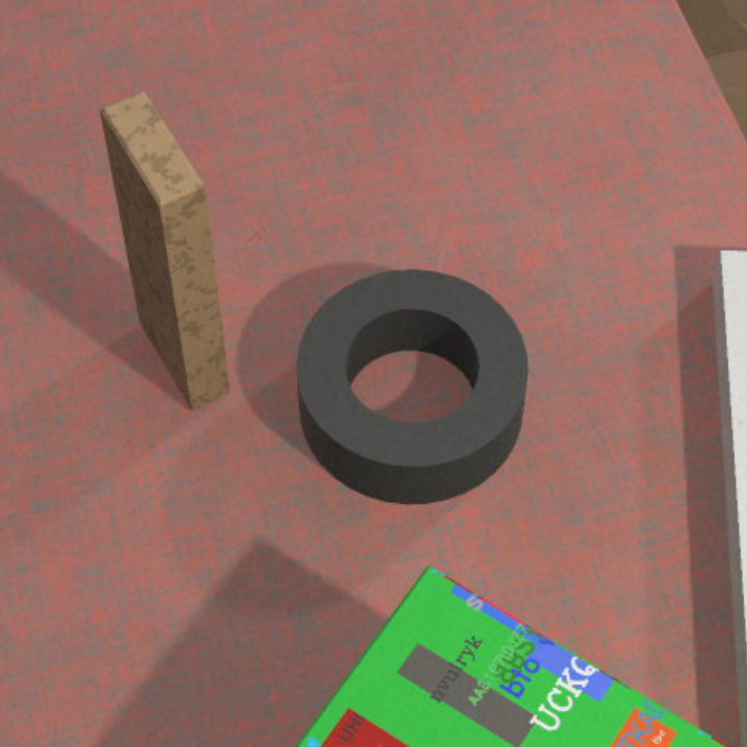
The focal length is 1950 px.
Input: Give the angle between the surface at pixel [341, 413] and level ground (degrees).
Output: 0
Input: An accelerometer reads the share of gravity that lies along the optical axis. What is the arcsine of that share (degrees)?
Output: 58
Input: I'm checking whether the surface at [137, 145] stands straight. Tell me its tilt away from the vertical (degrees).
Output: 88
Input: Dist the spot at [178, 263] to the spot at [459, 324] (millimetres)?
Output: 78
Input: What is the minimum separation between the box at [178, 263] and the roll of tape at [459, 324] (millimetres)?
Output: 17
